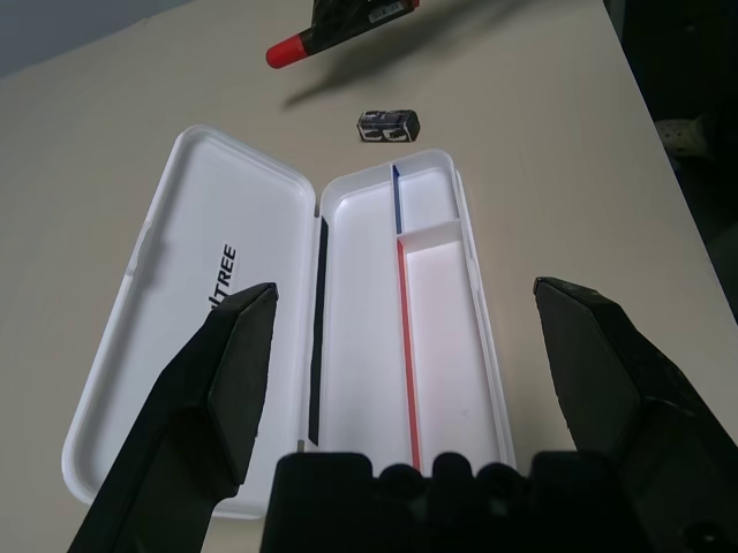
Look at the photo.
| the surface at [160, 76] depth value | 55.0 cm. |
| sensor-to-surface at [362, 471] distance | 6.3 cm. |
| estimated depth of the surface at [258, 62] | 47.4 cm. |
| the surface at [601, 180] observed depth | 24.4 cm. |
